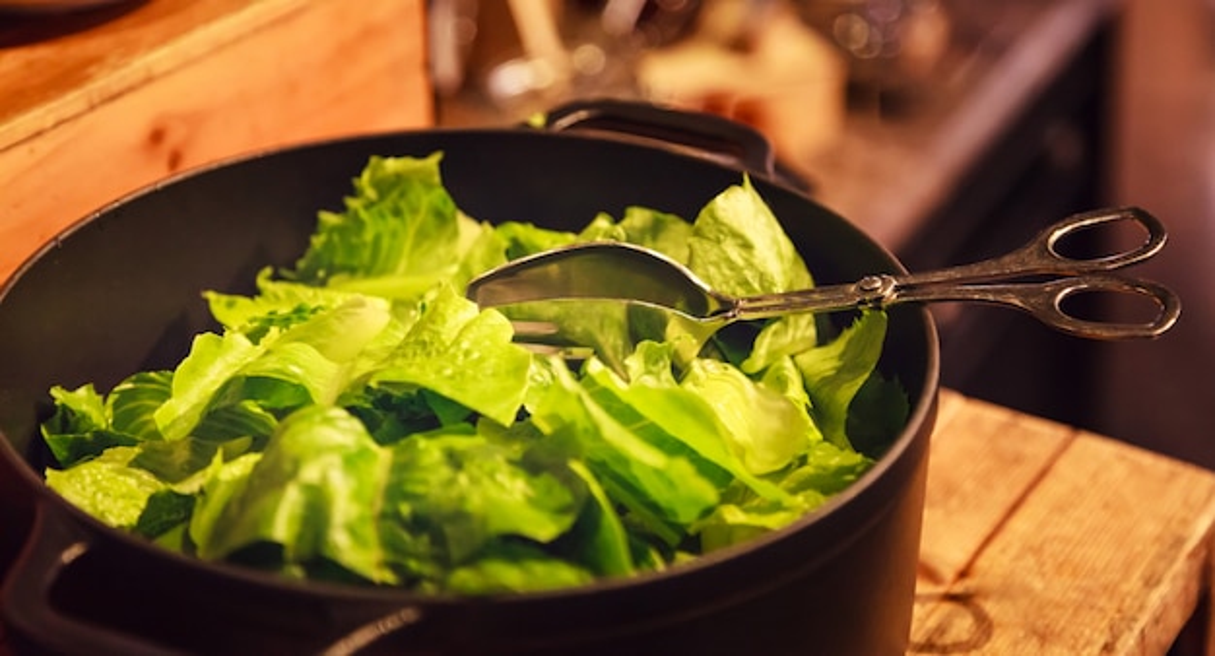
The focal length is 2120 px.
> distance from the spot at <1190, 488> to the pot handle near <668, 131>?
~253 mm
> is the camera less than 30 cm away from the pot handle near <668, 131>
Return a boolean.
False
